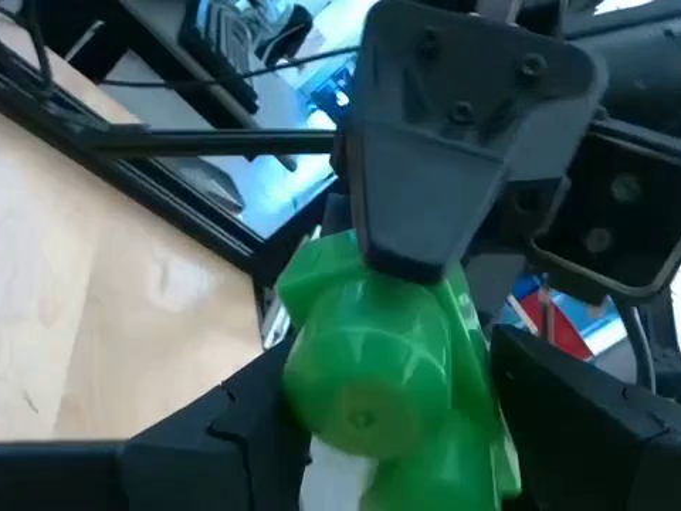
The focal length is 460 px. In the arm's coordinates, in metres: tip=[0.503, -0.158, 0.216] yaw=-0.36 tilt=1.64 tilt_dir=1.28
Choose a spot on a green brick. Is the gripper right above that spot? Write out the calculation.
Green brick: pixel (385, 355)
Going straight down, the gripper lands: below the picture
Gap right in the picture ≈ -0.015 m
Gap up in the picture ≈ -0.039 m, after correcting for the viewing angle (in raw pixels, the point is above the landing spot)
Picture right, in the arm's axes = (cos(yaw), sin(yaw)) = (cos(-0.36), sin(-0.36)) = (0.936, -0.352)
Picture up, in the arm's axes = (-sin(yaw), cos(yaw)) = (0.352, 0.936)
Move = gap right · picture right + gap up · picture up = -0.015 · (0.936, -0.352) + (-0.039) · (0.352, 0.936) = (-0.028, -0.031) m
New position = tip + move = (0.503, -0.158) + (-0.028, -0.031) = (0.475, -0.189) m
Length of the move = √((-0.028)² + (-0.031)²) = 0.042 m
Lined up (within 0.02 m)? 0.042 ≥ 0.02, so no
